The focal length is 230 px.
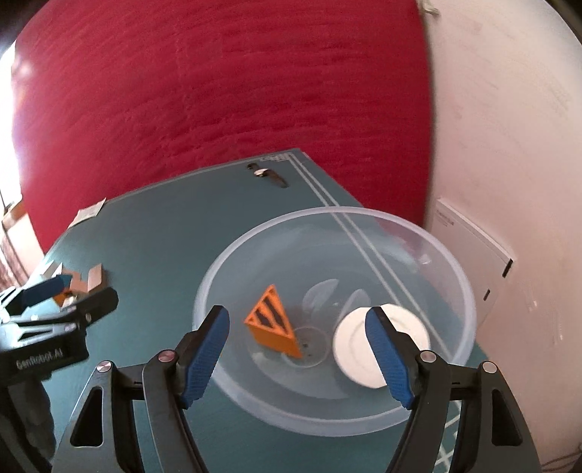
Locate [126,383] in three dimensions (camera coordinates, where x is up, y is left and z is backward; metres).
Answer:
(-0.051, 0.059, -0.055)

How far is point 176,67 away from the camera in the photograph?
0.47 meters

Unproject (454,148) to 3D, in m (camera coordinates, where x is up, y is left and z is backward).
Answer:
(0.306, -0.550, -0.612)

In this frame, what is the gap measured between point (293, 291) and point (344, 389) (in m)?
0.10

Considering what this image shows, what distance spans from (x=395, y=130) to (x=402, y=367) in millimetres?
777

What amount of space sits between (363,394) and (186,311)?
176 millimetres

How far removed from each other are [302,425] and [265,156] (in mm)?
623

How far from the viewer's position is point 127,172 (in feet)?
1.93

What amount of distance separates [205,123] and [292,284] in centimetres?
56.7

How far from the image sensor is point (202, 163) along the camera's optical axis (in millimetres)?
632

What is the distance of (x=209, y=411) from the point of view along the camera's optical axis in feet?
0.41

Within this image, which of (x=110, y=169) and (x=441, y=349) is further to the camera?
(x=110, y=169)

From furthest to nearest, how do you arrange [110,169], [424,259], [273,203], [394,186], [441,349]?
[394,186], [110,169], [273,203], [424,259], [441,349]

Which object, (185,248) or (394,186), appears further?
(394,186)

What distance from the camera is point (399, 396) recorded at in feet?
0.20

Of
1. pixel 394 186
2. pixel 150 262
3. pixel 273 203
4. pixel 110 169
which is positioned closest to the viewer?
pixel 150 262

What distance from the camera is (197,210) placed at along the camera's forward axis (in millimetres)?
397

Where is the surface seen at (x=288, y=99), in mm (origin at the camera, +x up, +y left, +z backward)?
(385, 10, -579)

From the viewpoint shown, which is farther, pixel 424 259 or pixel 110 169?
pixel 110 169

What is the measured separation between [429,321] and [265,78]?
2.159 feet

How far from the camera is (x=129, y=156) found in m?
0.57

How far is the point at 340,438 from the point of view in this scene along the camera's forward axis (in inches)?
4.09

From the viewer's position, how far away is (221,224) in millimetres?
344
